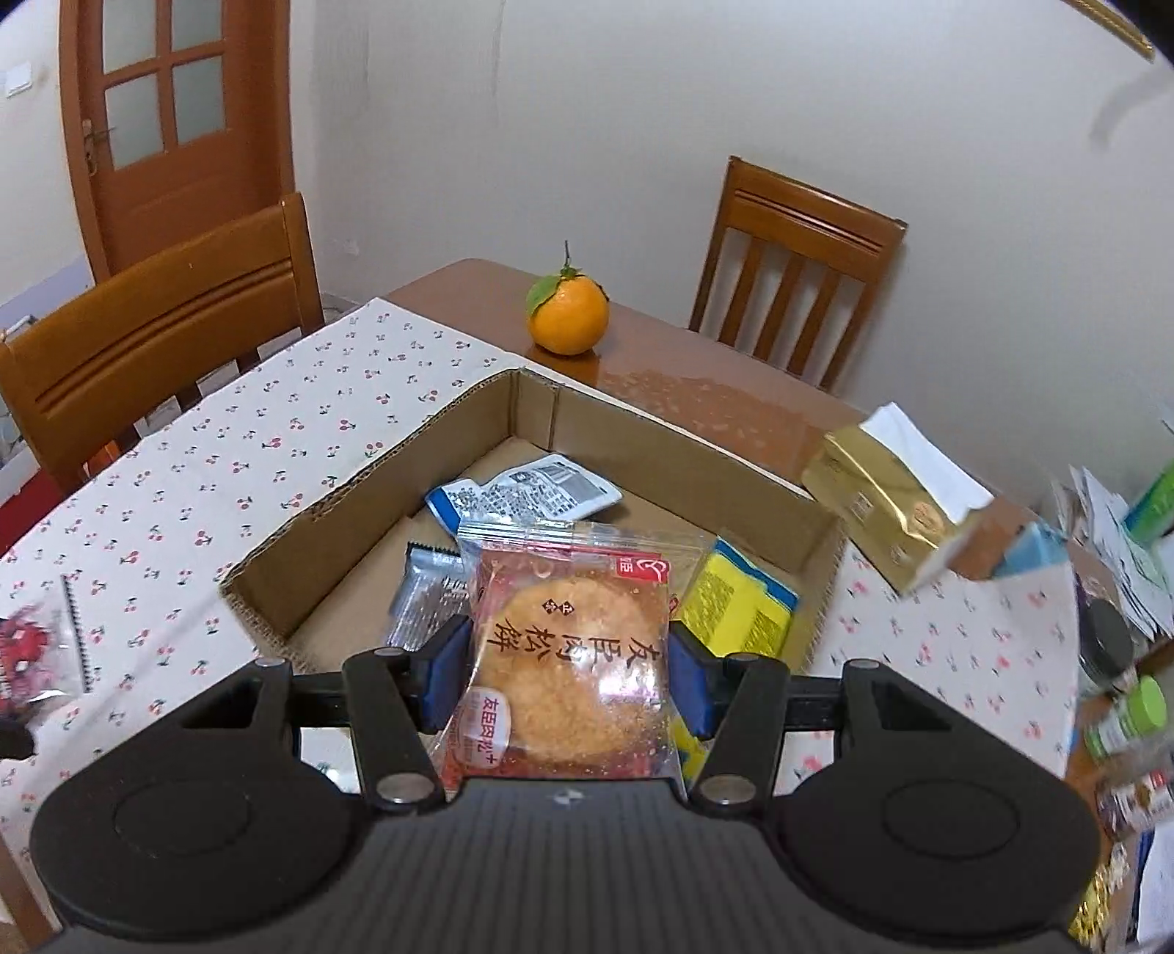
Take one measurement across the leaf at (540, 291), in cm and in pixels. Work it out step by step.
Real size ≈ 4.3 cm
Opposite edges: (526, 306), (558, 274)
Size in the image = sqrt((558 - 526)^2 + (306 - 274)^2) = 45 px
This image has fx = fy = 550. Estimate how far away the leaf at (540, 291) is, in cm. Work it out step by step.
Depth = focal length * real size / size in the image = 550 * 4.3 / 45 = 52.6 cm
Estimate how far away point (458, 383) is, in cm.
47.0
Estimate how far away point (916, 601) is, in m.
0.36
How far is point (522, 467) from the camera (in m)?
0.39
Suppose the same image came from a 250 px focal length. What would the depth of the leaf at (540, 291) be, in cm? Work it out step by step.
Depth = focal length * real size / size in the image = 250 * 4.3 / 45 = 23.9 cm
